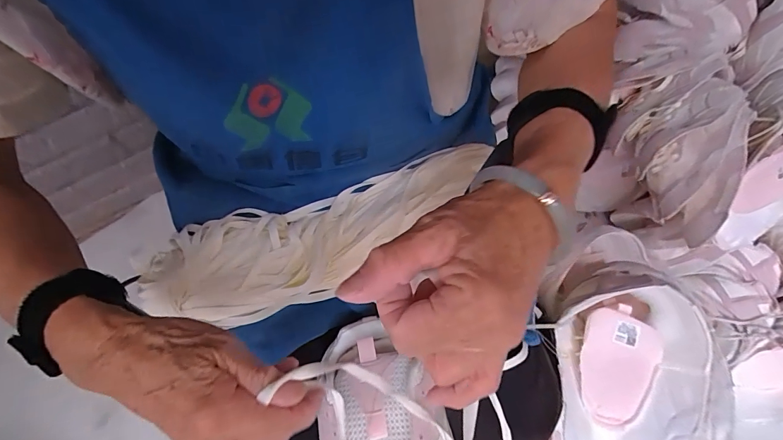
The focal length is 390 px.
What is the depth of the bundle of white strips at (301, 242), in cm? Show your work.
Opposite edges: (138, 283), (471, 182)
Real size ≈ 34.0 cm
Apparent size = √((471 - 138)² + (283 - 182)²) = 348 px
Distance from the camera = focal length × real size / apparent size = 390 × 34.0 / 348 = 38.1 cm
